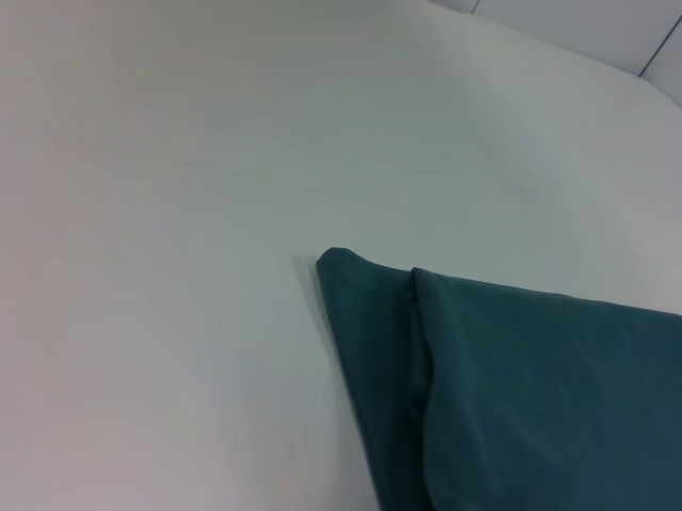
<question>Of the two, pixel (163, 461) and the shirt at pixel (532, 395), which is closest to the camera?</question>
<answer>Pixel (163, 461) is nearer.</answer>
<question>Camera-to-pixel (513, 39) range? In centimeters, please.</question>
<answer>98.5 cm.</answer>
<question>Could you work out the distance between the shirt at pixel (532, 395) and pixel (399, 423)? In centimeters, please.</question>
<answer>They're about 8.0 cm apart.</answer>
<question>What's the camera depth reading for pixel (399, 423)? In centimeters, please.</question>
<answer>Close to 28.4 cm.</answer>
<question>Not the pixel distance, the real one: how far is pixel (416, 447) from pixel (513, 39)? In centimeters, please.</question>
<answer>Around 85.1 cm.</answer>
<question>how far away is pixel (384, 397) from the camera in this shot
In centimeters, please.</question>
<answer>Looks like 29.1 cm.</answer>
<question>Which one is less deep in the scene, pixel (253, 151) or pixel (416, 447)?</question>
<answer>pixel (416, 447)</answer>
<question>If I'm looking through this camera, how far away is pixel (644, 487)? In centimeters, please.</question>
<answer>Close to 31.2 cm.</answer>
